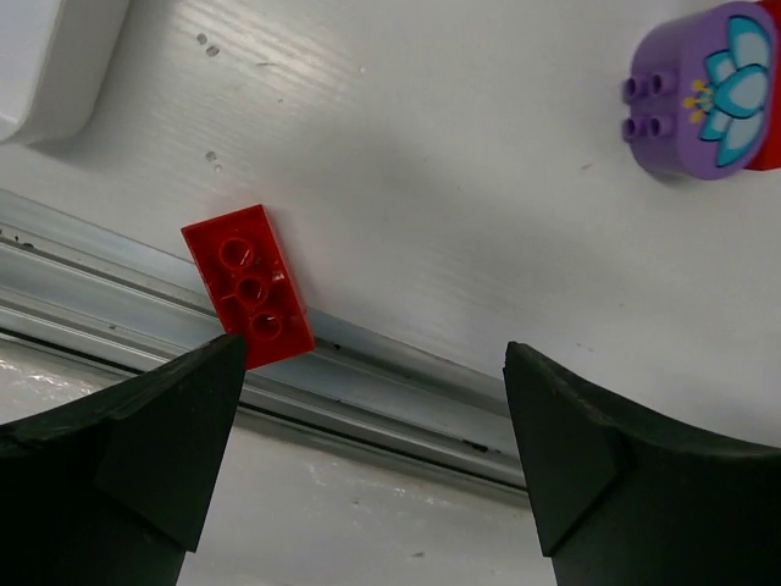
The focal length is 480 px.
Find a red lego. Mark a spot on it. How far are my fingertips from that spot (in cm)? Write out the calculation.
Where the fingertips would meet: at (370, 351), depth: about 14.9 cm
Red lego: at (245, 274), depth: about 18.9 cm
Forward = object depth - fingertip depth = 18.9 - 14.9 = 4.0 cm
Right of the fingertips: about -5.1 cm
Down from the fingertips: about -2.6 cm
Straight-line distance = sqrt(forward^2 + right^2 + down^2) = sqrt(4.0^2 + (-5.1)^2 + (-2.6)^2) = 7.0 cm
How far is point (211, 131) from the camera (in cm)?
18.9
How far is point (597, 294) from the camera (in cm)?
23.6
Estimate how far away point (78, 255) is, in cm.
20.2
